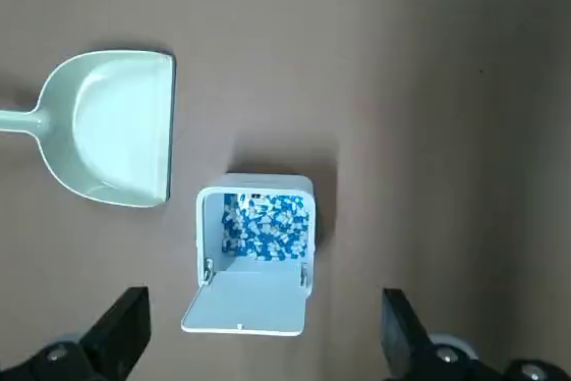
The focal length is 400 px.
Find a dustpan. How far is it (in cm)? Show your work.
Pixel: (100, 119)
Endpoints: (64, 185), (69, 59)
Size in pixels = sqrt((69 - 64)^2 + (185 - 59)^2) = 126 px
Actual size: about 19.1 cm
Depth = focal length * actual size / size in pixels = 400 * 19.1 / 126 = 60.6 cm
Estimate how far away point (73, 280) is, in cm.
65.9
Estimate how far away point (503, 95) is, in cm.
56.7
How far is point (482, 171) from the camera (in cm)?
58.7
